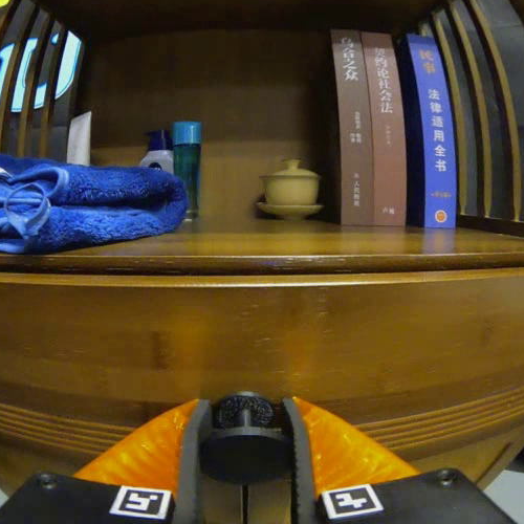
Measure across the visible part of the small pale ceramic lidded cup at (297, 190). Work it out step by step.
Real size ≈ 6.8 cm
Opposite edges: (263, 190), (319, 190)
Apparent size = 319 - 263 = 56 px
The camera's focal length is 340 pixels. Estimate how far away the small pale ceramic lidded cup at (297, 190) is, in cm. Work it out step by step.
Distance = focal length * real size / apparent size = 340 * 6.8 / 56 = 41.3 cm
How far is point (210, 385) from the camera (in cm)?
14.8
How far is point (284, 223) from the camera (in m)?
0.363
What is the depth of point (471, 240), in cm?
22.5
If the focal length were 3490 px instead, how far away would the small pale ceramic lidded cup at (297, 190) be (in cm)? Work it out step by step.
Distance = focal length * real size / apparent size = 3490 * 6.8 / 56 = 423.8 cm
